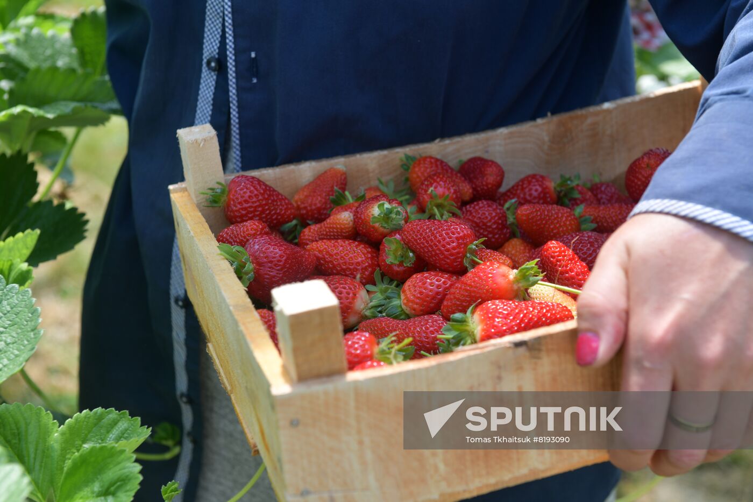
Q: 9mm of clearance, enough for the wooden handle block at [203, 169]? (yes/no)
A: no
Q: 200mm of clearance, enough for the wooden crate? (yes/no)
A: no
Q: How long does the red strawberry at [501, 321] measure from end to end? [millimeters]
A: 58mm
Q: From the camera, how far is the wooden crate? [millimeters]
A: 460mm
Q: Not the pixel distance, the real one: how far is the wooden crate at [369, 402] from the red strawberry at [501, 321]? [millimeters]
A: 81mm
